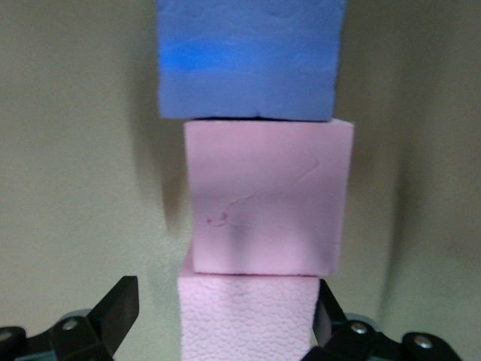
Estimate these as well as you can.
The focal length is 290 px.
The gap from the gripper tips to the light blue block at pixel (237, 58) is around 4.9 in.
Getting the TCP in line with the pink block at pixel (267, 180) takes 0.8 in right and 2.7 in up.
